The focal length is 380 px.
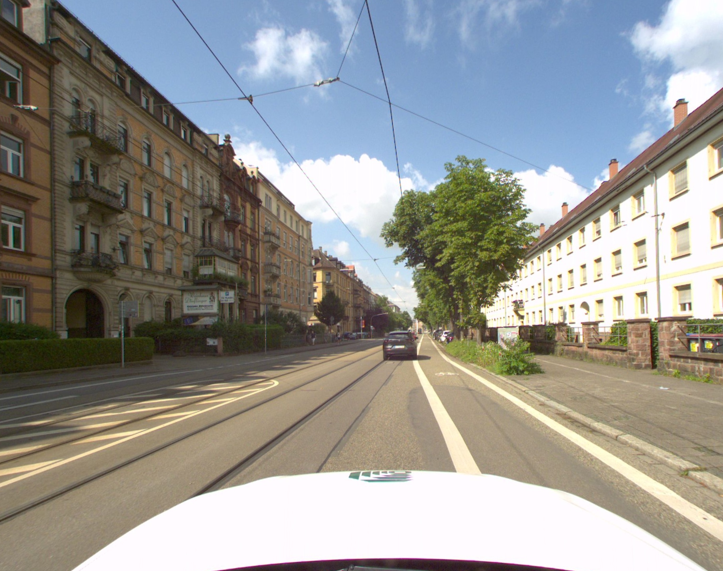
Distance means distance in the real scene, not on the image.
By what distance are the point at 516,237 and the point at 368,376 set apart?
9.78 metres

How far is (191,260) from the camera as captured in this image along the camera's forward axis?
109 feet

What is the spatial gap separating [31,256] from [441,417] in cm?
2255

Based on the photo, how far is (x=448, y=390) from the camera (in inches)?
360

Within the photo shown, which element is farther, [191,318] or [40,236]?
[191,318]

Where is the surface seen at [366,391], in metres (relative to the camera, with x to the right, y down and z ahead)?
(0.14, 2.65, 9.39)

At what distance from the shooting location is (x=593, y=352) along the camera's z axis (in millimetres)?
14876

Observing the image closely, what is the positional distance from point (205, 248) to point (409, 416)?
103 feet

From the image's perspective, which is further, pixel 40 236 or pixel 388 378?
pixel 40 236

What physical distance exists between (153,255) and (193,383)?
789 inches

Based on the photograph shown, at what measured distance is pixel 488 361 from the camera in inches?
589

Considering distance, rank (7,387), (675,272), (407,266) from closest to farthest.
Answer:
(7,387) < (675,272) < (407,266)

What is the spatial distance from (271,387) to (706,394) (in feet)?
33.2

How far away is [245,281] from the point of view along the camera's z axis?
1429 inches

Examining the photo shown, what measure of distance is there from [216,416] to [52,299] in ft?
62.7

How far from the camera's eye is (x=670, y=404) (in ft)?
21.5

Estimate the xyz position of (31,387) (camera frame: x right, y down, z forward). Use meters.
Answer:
(-9.88, 3.06, 11.58)

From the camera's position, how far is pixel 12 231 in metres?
19.5

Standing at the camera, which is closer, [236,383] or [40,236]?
[236,383]

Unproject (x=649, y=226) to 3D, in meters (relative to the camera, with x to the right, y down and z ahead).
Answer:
(16.37, -3.25, 21.60)

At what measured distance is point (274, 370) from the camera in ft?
52.2

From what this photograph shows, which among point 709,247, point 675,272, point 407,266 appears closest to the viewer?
point 709,247

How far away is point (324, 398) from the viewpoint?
8663 millimetres
